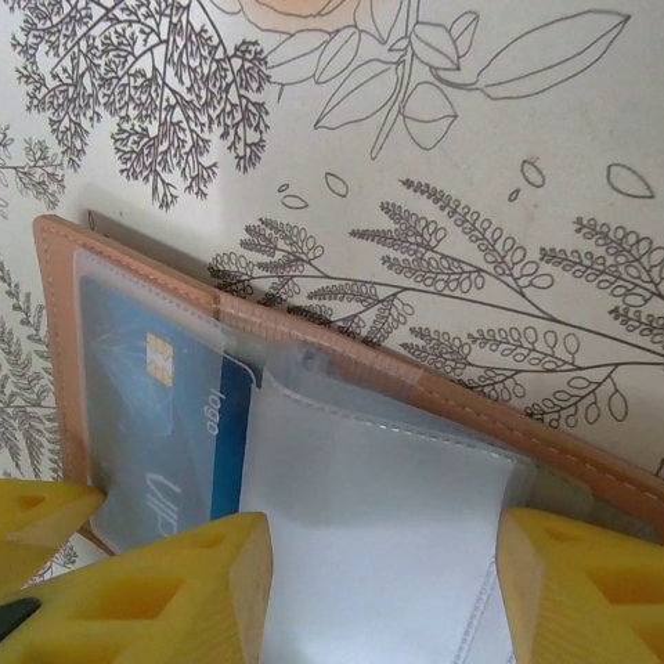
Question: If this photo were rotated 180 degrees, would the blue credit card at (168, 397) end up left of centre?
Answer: no

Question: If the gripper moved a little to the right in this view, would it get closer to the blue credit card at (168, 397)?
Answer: no

